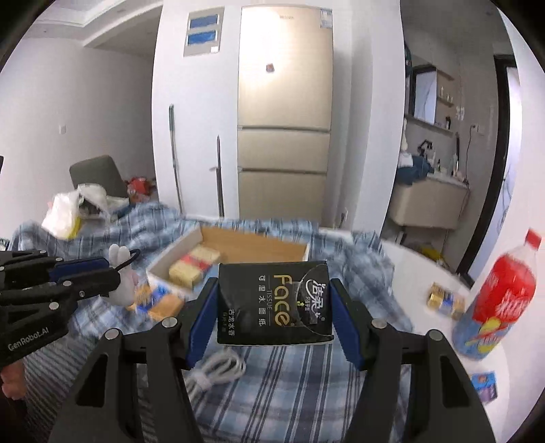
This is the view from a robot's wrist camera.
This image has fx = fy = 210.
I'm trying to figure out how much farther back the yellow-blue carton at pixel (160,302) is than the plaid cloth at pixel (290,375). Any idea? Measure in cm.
5.9

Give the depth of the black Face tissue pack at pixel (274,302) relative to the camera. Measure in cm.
10.5

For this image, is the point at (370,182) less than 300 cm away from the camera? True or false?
True

